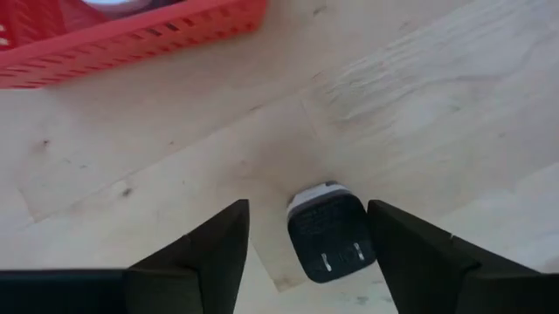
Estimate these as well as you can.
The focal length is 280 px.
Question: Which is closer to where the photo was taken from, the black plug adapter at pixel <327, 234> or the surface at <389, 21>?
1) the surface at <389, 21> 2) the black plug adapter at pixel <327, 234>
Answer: 2

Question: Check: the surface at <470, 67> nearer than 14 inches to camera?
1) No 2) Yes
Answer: 2

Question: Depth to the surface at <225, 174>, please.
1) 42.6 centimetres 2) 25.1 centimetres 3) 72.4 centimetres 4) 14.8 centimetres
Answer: 4

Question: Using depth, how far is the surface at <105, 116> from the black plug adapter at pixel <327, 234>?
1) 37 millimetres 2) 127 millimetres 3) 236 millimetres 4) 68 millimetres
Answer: 2

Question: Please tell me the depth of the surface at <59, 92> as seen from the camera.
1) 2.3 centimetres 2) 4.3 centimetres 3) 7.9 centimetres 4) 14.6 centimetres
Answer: 4

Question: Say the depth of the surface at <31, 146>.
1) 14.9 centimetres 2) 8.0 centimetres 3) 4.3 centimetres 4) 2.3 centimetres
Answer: 1

